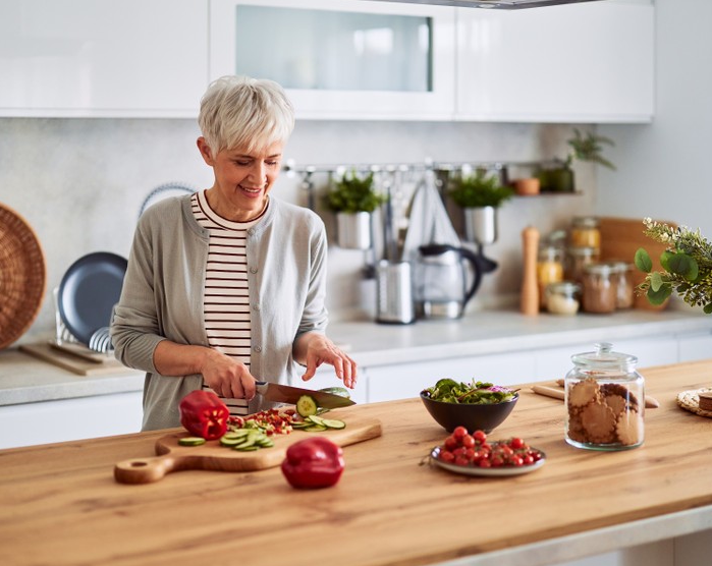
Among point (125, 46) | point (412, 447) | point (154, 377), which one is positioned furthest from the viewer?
point (125, 46)

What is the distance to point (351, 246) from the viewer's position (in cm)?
383

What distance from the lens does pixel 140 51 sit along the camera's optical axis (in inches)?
124

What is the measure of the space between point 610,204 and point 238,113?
267 cm

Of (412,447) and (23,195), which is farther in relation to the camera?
(23,195)

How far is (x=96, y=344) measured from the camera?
125 inches

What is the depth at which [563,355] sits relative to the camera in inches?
147

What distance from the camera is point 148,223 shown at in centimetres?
230

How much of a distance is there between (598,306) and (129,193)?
5.99 feet

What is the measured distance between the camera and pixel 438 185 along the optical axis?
4133 millimetres

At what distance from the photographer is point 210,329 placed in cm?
230

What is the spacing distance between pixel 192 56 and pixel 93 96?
12.9 inches

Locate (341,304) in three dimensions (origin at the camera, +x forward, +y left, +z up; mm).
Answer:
(4000, 54, -83)

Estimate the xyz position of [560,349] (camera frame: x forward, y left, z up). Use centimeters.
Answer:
(373, -72, -23)

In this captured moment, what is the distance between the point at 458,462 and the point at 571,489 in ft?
0.64

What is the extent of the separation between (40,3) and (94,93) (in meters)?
0.29

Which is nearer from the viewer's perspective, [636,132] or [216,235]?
[216,235]

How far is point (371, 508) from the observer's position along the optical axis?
5.37ft

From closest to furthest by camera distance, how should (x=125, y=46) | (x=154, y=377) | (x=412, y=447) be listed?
(x=412, y=447) < (x=154, y=377) < (x=125, y=46)

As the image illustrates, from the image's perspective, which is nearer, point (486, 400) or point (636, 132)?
point (486, 400)

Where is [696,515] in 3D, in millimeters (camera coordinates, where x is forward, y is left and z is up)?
(1679, -539, -369)

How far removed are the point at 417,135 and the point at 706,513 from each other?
2.60 meters

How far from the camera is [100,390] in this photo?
117 inches
